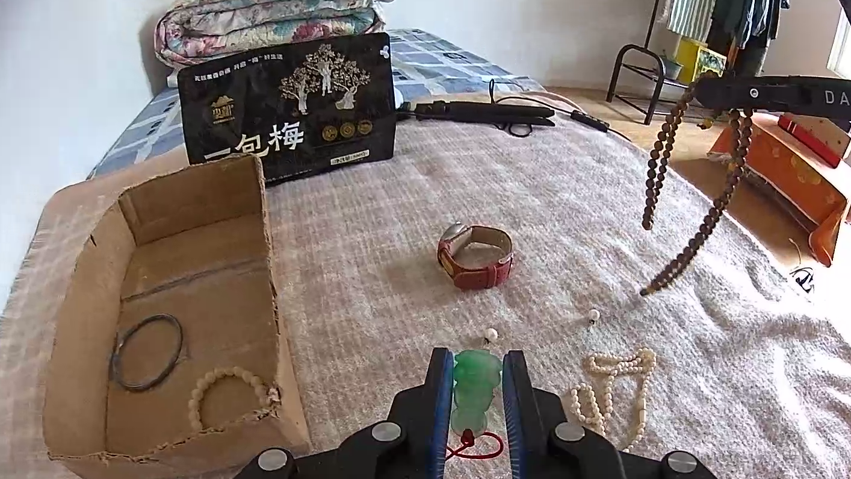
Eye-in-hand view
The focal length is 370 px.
**Real-world size check: the black snack bag @ (310,107) or the red-strapped watch @ (488,276), which is smaller?**
The red-strapped watch.

**Horizontally in the photo, is the path from the red-strapped watch @ (488,276) to the black snack bag @ (310,107) to the right or to the left?**
Left.

**So to get the green jade pendant @ (478,369) to the black snack bag @ (310,107), are we moving it closer to the camera or farther from the camera?**
Farther.

**The cardboard box @ (183,246) stays put; to reach it, must the green jade pendant @ (478,369) move farther from the camera or closer to it?**
Farther.

**Which side of the image would the green jade pendant @ (478,369) move toward on its way to the cardboard box @ (183,246), the left or the right?**
Left.

**Imagine the robot picked up the red-strapped watch @ (488,276) and placed it at the green jade pendant @ (478,369). Would it have moved the object closer to the camera or farther from the camera?**
Closer.

**To put the black snack bag @ (310,107) at the green jade pendant @ (478,369), which way in the frame must it move? Answer with up or down.**
Down.

**In this photo, which way must the green jade pendant @ (478,369) travel vertically to reach the cardboard box @ (183,246): up or down?**
Up.

